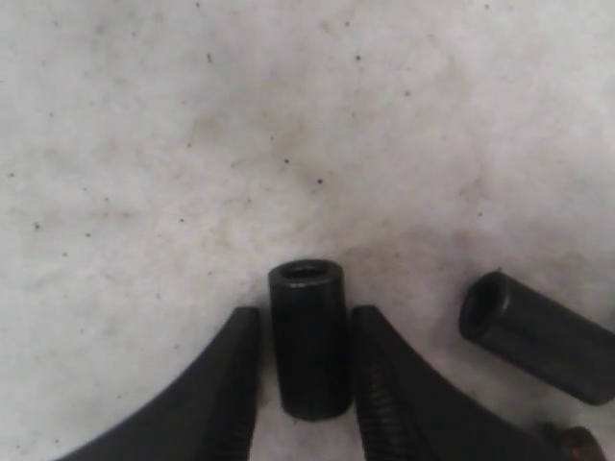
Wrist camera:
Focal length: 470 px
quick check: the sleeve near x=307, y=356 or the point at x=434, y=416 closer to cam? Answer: Going with the point at x=434, y=416.
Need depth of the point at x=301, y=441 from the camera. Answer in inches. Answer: The point at x=301, y=441 sits about 5.0 inches away.
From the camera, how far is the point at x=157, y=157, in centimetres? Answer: 11.2 centimetres or so.
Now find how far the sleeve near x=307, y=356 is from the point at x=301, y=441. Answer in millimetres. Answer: roughly 36 millimetres
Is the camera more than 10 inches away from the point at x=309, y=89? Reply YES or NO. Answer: NO
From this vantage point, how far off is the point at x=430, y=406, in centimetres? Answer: Roughly 7.3 centimetres.
